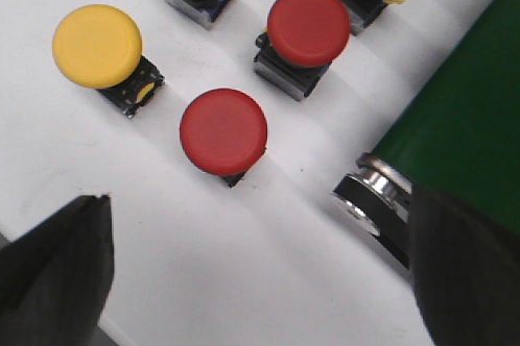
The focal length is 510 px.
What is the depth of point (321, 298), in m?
0.279
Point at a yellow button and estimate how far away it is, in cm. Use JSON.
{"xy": [97, 45], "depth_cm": 22.3}
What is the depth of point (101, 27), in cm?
22.5
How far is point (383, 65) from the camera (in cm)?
30.7
